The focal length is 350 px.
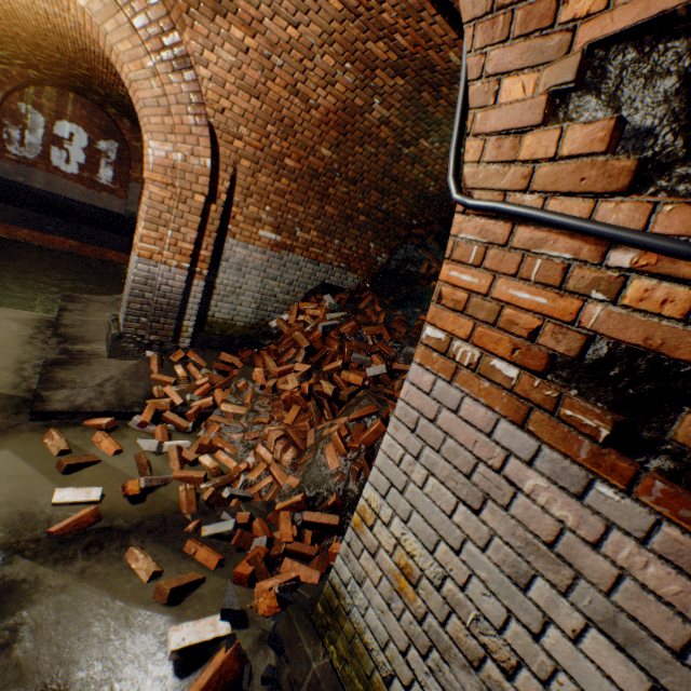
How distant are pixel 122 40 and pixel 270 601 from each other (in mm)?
5503

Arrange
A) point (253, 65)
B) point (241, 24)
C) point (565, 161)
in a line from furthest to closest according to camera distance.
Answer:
point (253, 65) → point (241, 24) → point (565, 161)

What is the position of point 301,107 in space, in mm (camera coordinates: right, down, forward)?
(-569, -3098, 4496)

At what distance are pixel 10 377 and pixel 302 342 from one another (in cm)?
347

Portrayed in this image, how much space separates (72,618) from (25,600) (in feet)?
1.00

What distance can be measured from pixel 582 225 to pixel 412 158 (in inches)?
205

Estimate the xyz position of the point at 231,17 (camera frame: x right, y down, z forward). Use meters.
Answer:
(-1.17, -3.36, 3.54)

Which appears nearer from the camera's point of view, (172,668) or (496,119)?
(496,119)

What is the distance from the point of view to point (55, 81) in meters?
12.6

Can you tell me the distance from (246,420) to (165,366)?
1.69m

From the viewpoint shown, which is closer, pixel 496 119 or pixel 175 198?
pixel 496 119

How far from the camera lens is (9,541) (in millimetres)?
2426

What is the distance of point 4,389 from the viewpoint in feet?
12.6

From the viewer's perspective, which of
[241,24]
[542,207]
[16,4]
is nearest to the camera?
[542,207]

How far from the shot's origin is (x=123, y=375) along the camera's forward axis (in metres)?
4.55

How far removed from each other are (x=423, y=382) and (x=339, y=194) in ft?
16.5

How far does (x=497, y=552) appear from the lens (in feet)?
3.90

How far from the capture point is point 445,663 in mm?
1290

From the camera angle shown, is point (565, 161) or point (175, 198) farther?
point (175, 198)

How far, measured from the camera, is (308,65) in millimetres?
4027

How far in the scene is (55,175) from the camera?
14.7 metres

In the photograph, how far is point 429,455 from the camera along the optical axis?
145 centimetres

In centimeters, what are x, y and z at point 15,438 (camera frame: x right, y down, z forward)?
(-312, 88, 327)
